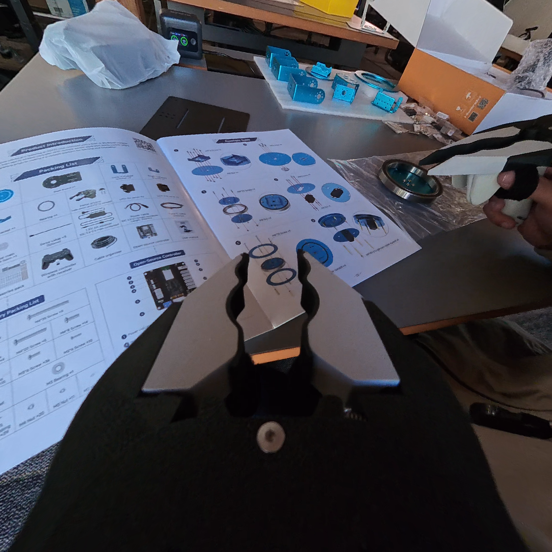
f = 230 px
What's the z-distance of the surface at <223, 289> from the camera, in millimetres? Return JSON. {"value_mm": 99}
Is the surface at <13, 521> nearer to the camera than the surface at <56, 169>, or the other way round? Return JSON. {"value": "surface at <56, 169>"}
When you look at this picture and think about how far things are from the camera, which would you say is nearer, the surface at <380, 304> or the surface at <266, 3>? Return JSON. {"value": "surface at <380, 304>"}
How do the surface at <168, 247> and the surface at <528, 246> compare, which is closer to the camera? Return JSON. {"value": "surface at <168, 247>"}
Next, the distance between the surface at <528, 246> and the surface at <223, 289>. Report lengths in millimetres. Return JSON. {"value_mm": 432}
